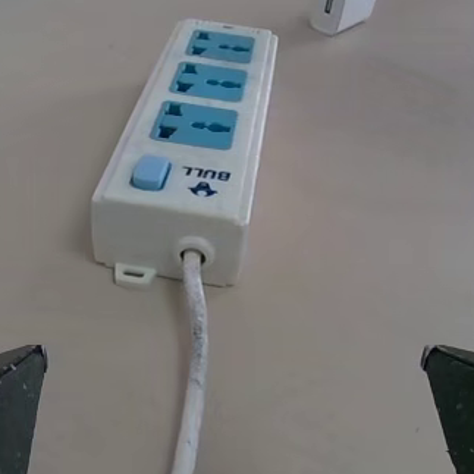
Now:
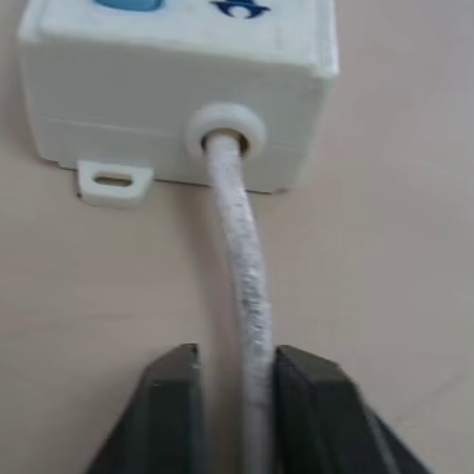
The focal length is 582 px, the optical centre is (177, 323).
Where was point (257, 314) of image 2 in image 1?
[200, 339]
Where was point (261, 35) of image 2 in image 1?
[211, 204]
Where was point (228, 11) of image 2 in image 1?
[196, 192]
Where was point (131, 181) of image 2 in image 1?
[143, 274]
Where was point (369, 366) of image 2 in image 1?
[262, 375]
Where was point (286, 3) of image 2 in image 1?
[227, 189]
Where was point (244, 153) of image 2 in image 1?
[203, 262]
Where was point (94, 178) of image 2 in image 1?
[123, 272]
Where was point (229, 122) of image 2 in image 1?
[195, 245]
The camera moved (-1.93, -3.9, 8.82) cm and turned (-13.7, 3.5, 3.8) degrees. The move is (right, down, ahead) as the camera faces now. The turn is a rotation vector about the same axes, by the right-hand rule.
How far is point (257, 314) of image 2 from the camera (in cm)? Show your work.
Same point in image 1: (200, 339)
Lens distortion: small
With the camera's turn undone = (200, 339) rotated by (13.7, -3.5, -3.8) degrees = (161, 198)
Disparity in y = 198 - 314 = -116 px
Pixels from centre = 198 - 323 = -125 px
Depth = (focal length × move down - pixels from centre × move ahead) / disparity = (582 × (-3.9) - (-125) × 8.82) / (-116) = (-2269.8 - (-1102.5)) / (-116) = -1167.3 / (-116) = 10.1 cm
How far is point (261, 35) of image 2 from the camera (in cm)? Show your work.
Same point in image 1: (211, 204)
Lens distortion: small
With the camera's turn undone = (211, 204) rotated by (13.7, -3.5, -3.8) degrees = (163, 48)
Disparity in x = 163 - 261 = -98 px
Pixels from centre = 163 - 177 = -14 px
Depth = (focal length × move right - pixels from centre × move ahead) / disparity = (582 × (-1.93) - (-14) × 8.82) / (-98) = (-1123.26 - (-123.48)) / (-98) = -999.78 / (-98) = 10.2 cm
